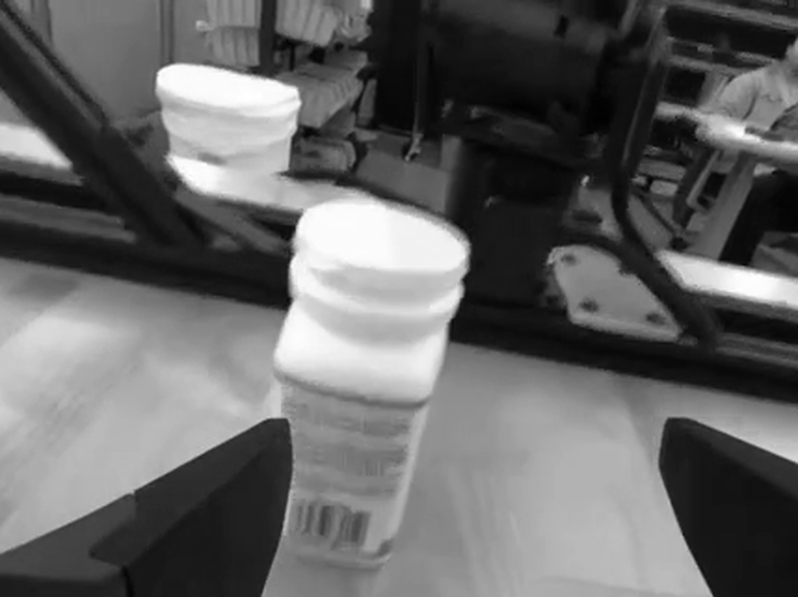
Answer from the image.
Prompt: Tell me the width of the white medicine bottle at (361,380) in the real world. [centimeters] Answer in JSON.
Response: {"result_cm": 3.4}

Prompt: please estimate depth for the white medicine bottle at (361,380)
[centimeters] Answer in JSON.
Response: {"result_cm": 12.6}

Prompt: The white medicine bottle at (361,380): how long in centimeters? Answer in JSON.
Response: {"result_cm": 8.9}

